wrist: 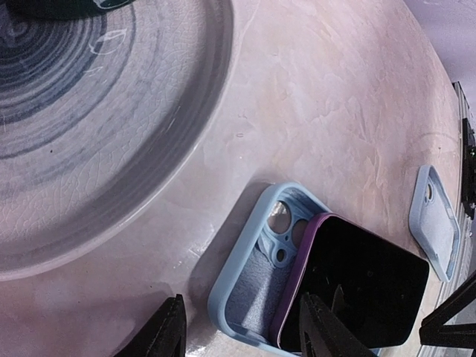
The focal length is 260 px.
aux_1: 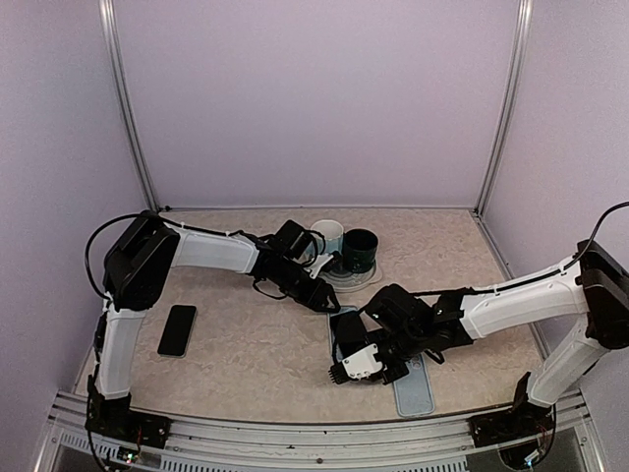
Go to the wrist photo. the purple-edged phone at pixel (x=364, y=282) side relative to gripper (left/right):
right
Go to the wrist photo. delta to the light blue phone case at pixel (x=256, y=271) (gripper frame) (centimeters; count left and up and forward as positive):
[-0.7, +0.2, +1.9]
